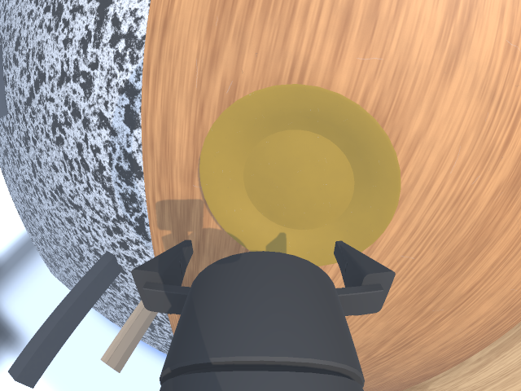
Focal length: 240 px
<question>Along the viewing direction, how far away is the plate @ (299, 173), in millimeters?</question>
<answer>Somewhere near 235 mm.</answer>
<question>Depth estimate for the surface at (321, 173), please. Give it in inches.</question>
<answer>Approximately 9.0 in.</answer>
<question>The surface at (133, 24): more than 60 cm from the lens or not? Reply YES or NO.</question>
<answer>YES.</answer>
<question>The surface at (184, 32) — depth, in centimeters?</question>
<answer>19.1 cm from the camera.</answer>
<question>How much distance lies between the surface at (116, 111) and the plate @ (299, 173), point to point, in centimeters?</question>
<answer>118.1 cm</answer>
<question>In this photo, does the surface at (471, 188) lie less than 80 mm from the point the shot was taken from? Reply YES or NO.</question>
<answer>NO.</answer>
